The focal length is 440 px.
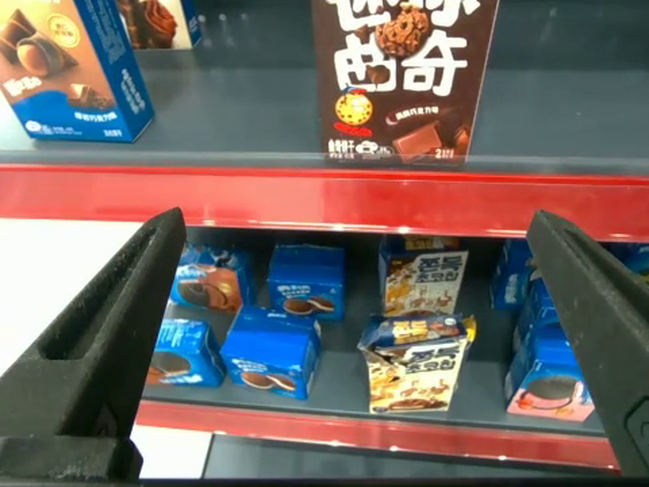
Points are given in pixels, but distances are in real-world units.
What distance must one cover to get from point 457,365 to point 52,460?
487 millimetres

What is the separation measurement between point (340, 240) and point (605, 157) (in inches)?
16.98

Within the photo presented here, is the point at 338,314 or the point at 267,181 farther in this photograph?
the point at 338,314

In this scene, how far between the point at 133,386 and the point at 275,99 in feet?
0.93

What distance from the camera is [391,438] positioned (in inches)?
22.07

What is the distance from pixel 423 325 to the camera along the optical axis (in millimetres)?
482

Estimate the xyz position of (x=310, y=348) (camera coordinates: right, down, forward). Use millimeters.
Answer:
(-18, 131, 550)

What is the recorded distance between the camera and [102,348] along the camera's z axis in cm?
7.9

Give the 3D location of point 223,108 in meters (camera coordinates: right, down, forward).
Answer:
(-0.076, -0.101, 0.333)

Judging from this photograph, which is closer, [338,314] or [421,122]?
[421,122]

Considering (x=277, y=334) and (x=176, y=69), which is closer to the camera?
(x=176, y=69)

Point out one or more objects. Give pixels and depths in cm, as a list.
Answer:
- red shelf lip [322,190]: 28.4 cm

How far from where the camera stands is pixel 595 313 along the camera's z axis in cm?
9.5

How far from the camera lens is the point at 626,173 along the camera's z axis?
0.869ft

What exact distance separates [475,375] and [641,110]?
39.3 cm

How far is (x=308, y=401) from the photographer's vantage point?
22.47 inches

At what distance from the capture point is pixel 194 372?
0.57m

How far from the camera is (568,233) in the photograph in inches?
4.44
